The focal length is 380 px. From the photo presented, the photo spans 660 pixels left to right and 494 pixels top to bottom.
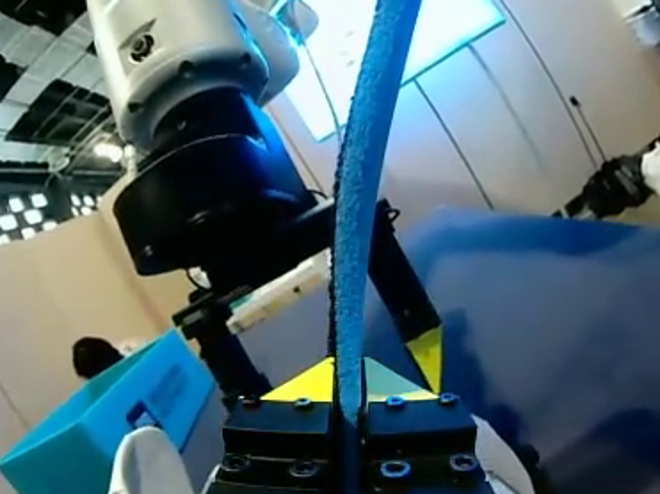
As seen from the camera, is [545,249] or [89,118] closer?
[545,249]

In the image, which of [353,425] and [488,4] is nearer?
[353,425]

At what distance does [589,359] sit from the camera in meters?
0.217

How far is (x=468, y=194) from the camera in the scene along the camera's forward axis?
2.089 meters

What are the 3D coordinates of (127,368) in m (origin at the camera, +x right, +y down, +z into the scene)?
(-0.437, 0.269, 0.698)

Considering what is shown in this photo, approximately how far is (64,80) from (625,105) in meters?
6.121

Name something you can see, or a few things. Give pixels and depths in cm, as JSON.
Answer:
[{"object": "insole", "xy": [363, 137], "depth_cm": 7.0}]

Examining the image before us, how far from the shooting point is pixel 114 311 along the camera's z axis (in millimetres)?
2380

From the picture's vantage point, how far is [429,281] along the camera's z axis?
56.4 centimetres

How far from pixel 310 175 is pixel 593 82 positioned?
1949mm

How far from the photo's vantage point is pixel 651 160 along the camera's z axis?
148.2 cm

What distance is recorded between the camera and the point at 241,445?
0.076 meters

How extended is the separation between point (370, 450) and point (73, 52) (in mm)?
5372

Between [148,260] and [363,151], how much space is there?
95mm

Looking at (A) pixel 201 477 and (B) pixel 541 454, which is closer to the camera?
(B) pixel 541 454

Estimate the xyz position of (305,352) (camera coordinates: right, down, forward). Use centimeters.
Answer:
(-4.2, 17.5, 60.3)

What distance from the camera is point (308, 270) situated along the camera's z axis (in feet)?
5.965

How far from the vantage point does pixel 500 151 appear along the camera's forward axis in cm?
200.6
